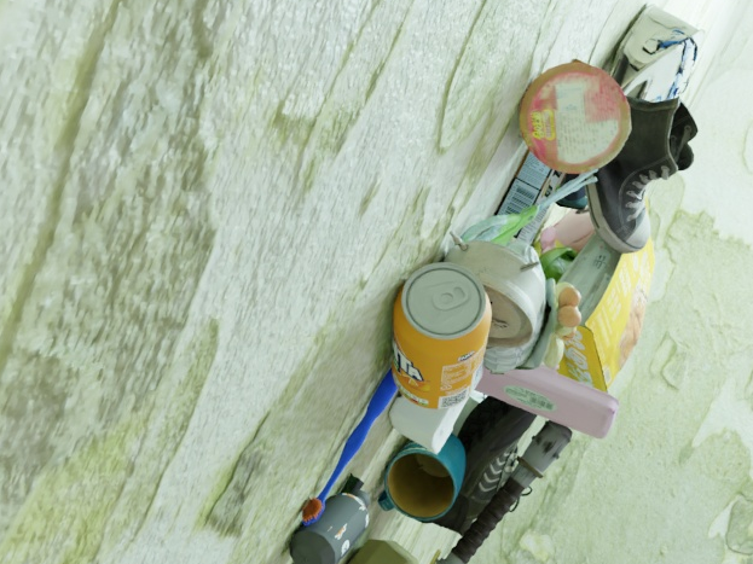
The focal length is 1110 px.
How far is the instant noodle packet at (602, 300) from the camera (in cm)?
142.1
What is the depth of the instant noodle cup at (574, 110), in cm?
101.9
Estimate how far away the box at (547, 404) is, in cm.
134.6
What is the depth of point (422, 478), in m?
1.240
